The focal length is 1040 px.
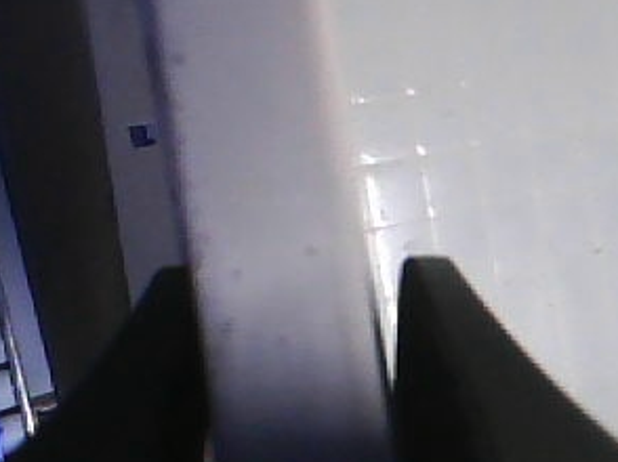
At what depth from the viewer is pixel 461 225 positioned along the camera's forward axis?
1.050ft

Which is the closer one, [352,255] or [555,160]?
[352,255]

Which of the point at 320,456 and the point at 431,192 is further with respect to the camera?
the point at 431,192

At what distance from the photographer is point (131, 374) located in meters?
0.093

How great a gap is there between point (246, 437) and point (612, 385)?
25.5cm

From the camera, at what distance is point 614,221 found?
331 mm

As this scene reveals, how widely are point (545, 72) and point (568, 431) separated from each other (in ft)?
0.828

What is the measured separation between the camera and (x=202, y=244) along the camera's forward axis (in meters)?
0.093

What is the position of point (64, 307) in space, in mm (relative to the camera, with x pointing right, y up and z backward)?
(-65, -20, -283)

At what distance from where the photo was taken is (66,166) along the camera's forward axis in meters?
0.280

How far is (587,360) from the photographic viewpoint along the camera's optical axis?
327mm

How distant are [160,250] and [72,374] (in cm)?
4.0

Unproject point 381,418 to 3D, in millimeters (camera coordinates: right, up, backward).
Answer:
(6, -16, -95)

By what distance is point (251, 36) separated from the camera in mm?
94

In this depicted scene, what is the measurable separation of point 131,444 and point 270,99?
3.2cm

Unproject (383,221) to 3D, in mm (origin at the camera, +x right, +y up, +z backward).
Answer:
(22, 3, -317)

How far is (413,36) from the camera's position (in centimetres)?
31.4

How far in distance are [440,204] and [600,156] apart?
0.055m

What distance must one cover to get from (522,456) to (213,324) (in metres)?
0.029

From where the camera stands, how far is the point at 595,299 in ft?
1.079

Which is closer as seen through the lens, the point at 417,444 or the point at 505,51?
the point at 417,444
